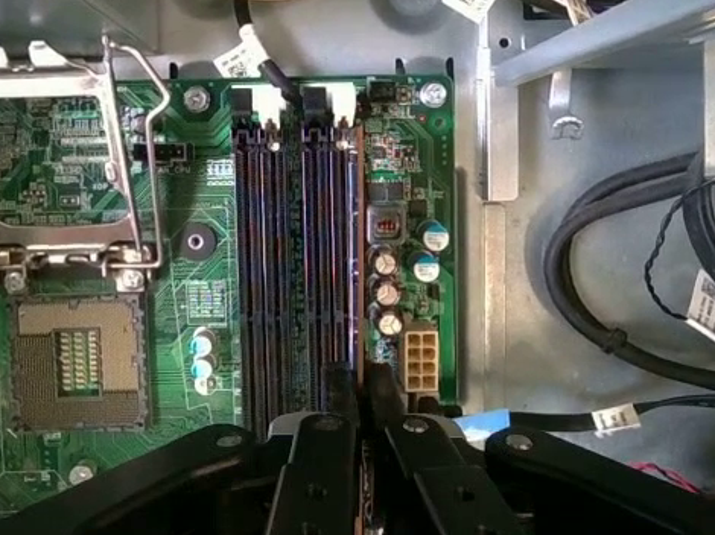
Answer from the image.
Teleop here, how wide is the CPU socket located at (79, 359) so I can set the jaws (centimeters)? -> 4.0 centimeters.
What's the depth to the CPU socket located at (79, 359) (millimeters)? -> 185 millimeters.
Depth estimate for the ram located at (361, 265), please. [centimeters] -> 17.7 centimeters.
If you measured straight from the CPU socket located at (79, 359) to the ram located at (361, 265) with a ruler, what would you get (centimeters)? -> 9.2 centimeters.
